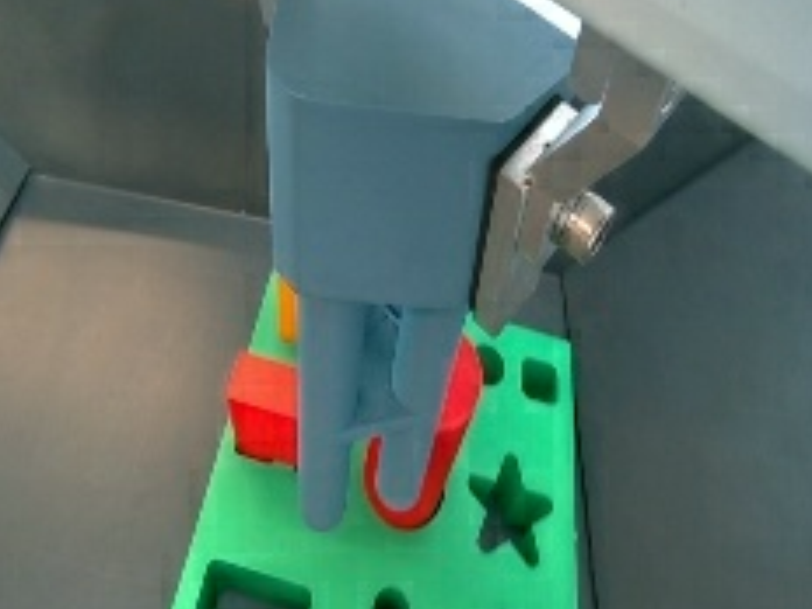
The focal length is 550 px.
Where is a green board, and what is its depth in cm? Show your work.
Location: (509, 565)
Endpoints: (197, 535), (572, 535)
Span in pixels = 572 - 197 = 375 px
Real span ~ 23.0 cm
Distance from the camera = focal length * real span / span in pixels = 550 * 23.0 / 375 = 33.7 cm
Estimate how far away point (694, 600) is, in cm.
33.0
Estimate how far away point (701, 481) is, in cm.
35.4
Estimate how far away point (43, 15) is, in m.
0.424
